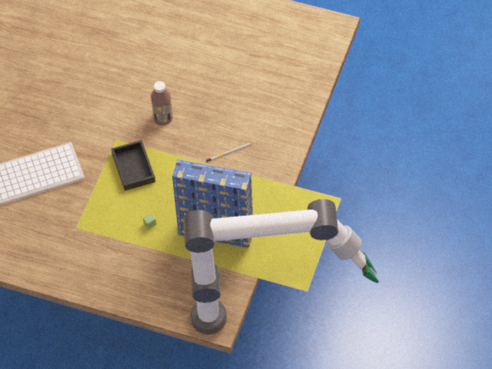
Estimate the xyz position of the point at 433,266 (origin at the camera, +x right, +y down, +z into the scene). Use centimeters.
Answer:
(58.7, 25.6, 546.3)

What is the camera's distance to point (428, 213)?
5.573 metres

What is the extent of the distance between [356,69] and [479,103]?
0.429m

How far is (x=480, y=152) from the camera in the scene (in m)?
5.698

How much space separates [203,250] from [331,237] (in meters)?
0.341

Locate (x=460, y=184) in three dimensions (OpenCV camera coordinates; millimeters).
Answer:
(691, 1, 5630)

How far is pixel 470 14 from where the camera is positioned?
19.746ft

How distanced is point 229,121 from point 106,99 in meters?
0.366

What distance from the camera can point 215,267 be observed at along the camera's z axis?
14.677 feet

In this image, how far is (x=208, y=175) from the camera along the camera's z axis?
4543mm

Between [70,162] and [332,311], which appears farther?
[332,311]

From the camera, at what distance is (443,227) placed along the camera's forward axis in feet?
18.179

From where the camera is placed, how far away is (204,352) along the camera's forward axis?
5315mm

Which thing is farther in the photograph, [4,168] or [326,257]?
[326,257]

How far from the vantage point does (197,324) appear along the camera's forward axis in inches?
180.61

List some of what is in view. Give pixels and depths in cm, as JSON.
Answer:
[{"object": "box", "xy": [212, 194], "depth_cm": 457.0}, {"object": "tray", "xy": [133, 165], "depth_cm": 491.1}]

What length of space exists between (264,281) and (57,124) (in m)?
0.883

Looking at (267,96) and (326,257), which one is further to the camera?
(326,257)
